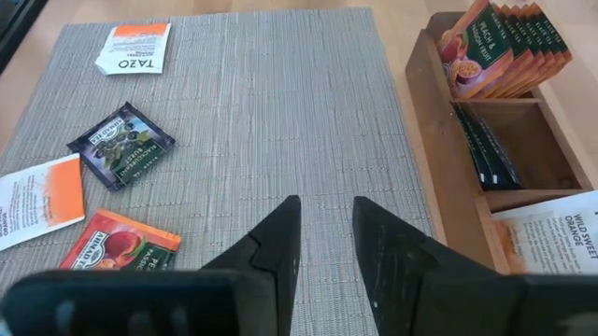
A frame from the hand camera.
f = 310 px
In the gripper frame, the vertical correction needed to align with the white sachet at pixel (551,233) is 5.2 centimeters down.
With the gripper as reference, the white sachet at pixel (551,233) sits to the right.
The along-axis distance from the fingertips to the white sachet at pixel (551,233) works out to 7.3 centimeters.
